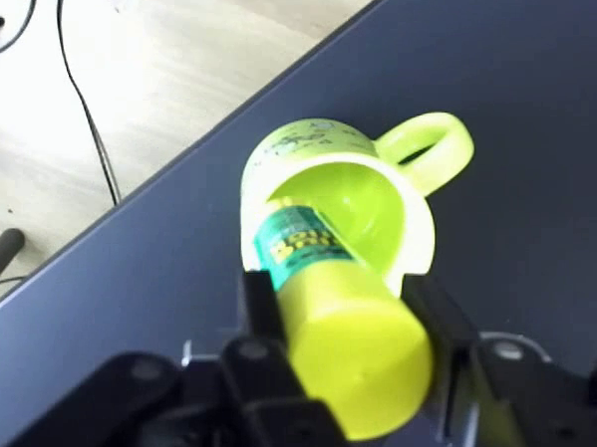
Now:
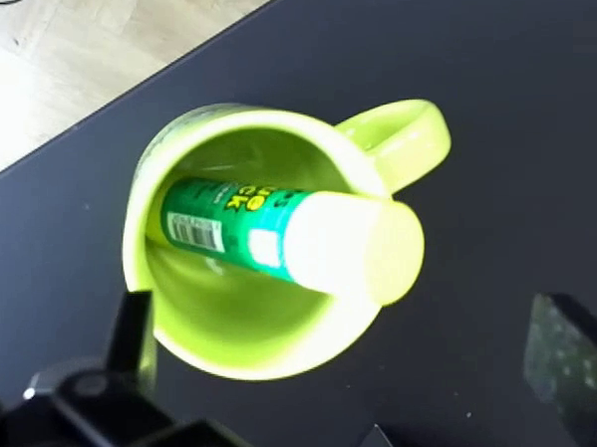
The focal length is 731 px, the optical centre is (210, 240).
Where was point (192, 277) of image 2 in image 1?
hidden
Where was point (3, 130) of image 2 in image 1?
[117, 92]
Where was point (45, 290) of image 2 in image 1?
[185, 268]
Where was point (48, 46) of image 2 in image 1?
[146, 10]
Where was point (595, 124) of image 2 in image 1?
out of view
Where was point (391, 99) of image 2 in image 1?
[437, 100]
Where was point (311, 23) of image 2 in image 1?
[368, 50]
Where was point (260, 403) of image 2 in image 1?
hidden
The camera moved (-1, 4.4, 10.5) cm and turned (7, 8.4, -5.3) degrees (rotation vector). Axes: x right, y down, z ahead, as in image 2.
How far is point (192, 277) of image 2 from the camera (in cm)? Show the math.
In image 1: hidden, so can't triangulate
Depth ≈ 28.0 cm
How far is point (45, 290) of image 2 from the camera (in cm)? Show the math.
In image 1: (185, 268)
Lens distortion: small
Without the rotation = (185, 268) rotated by (-7, -8.4, 5.3) degrees = (69, 352)
Parallax in y = 352 - 290 = 62 px
Pixels from centre = 352 - 240 = 112 px
Depth = (focal length * move down - pixels from centre * move ahead) / parallax = (731 * 4.4 - 112 * 10.5) / 62 = (3216.4 - 1176) / 62 = 2040.4 / 62 = 32.9 cm
